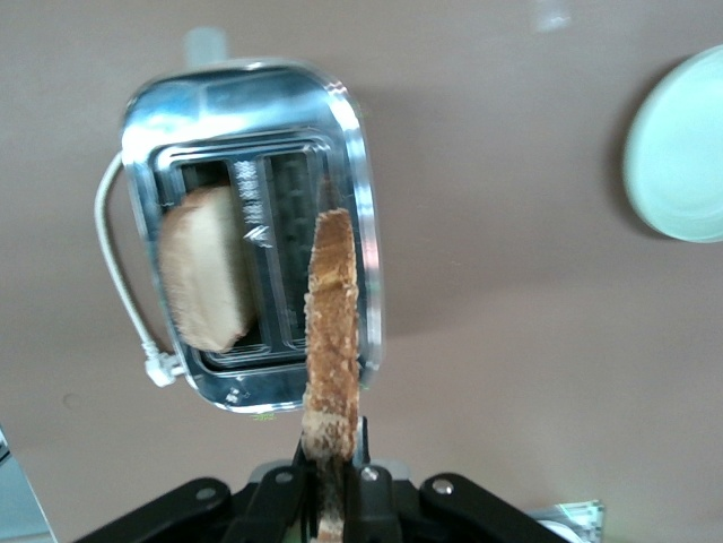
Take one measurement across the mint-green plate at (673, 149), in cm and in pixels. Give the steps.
Real size ≈ 17.2 cm
Edge pixels: (673, 70), (673, 236)
Size in pixels = 236 - 70 = 166 px
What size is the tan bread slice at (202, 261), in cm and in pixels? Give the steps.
Real size ≈ 10.6 cm
Edge pixels: (190, 194), (219, 352)
Size in pixels = √((219 - 190)² + (352 - 194)²) = 161 px
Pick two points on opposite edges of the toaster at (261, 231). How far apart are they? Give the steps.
Real size ≈ 23.9 cm
Edge pixels: (224, 63), (300, 405)
Size in pixels = √((300 - 224)² + (405 - 63)²) = 350 px
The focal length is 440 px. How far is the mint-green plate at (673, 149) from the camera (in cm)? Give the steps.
Distance from the camera = focal length · real size / size in pixels = 440 · 17.2 / 166 = 45.6 cm
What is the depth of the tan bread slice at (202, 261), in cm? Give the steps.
Distance from the camera = focal length · real size / size in pixels = 440 · 10.6 / 161 = 29.0 cm
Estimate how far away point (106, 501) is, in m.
0.581
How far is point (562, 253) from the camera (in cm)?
50.3
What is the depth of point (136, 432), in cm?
54.7
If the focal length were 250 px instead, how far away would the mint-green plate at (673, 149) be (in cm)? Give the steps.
Distance from the camera = focal length · real size / size in pixels = 250 · 17.2 / 166 = 25.9 cm
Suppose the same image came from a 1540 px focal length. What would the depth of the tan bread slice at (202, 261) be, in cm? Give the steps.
Distance from the camera = focal length · real size / size in pixels = 1540 · 10.6 / 161 = 101.4 cm
